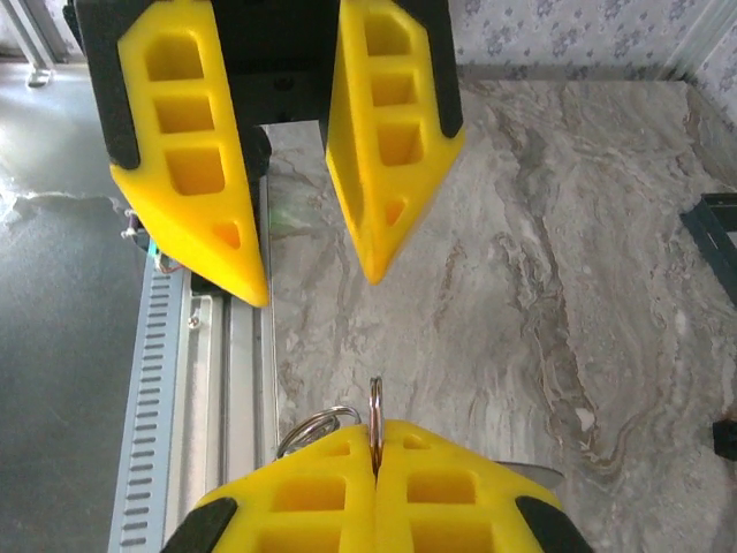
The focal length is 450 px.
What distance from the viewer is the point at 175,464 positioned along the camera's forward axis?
0.377 metres

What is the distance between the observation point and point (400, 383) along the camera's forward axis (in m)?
0.433

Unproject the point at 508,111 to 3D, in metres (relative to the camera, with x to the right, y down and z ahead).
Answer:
(0.207, -0.248, 0.669)

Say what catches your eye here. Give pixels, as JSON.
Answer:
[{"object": "ring", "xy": [377, 403]}]

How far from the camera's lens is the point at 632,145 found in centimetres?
65.7

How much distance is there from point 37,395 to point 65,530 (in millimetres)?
119

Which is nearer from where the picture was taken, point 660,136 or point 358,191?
point 358,191

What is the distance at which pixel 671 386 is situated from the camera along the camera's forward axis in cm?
45.8

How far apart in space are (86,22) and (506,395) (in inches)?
16.88

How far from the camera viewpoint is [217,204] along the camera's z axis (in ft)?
0.306

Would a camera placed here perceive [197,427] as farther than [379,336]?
No

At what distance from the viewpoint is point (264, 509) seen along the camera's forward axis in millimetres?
62

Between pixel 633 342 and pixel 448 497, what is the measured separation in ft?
1.614

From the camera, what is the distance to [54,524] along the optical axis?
34.6 cm

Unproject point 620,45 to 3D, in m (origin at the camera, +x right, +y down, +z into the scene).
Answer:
(0.424, -0.392, 0.755)

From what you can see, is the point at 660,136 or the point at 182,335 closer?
the point at 182,335

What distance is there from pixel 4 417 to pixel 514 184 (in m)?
0.595

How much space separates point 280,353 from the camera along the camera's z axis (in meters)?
0.437
